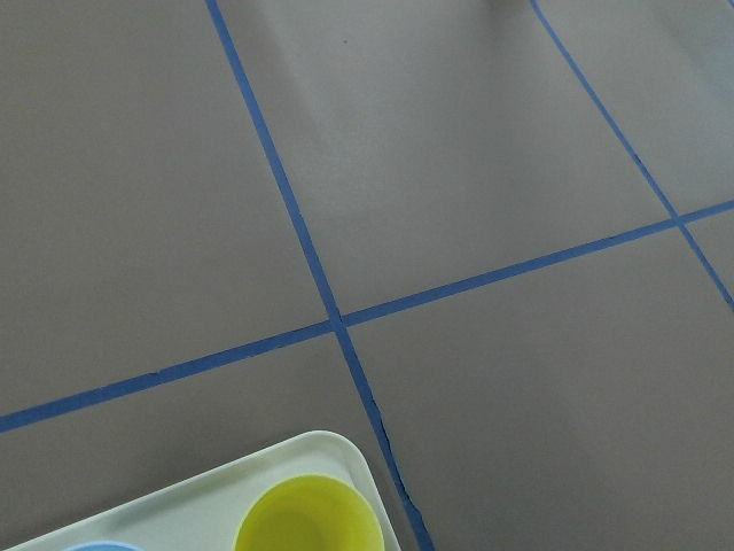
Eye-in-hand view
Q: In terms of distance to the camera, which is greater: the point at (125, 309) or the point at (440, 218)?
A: point at (440, 218)
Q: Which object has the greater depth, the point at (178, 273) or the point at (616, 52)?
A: point at (616, 52)
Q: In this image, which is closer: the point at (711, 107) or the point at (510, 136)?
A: point at (510, 136)
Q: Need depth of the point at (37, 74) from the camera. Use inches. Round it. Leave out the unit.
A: 17
